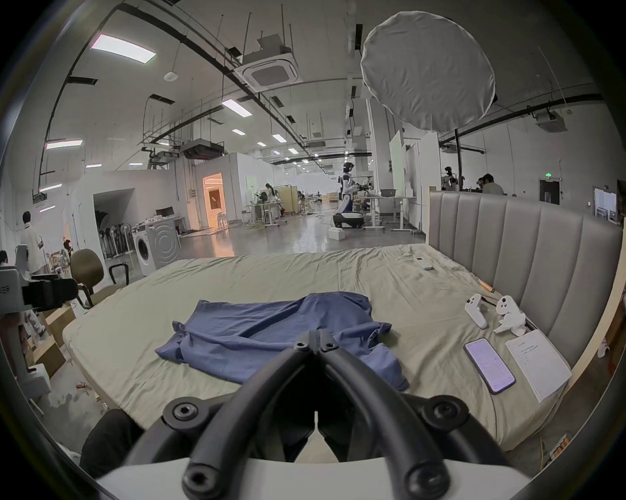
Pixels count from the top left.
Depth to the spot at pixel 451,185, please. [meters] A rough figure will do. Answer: 4.1 metres
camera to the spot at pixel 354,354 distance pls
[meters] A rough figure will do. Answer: 0.4 metres
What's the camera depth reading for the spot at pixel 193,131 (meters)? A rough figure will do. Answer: 5.7 metres
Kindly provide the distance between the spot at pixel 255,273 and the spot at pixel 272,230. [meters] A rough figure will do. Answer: 4.4 metres
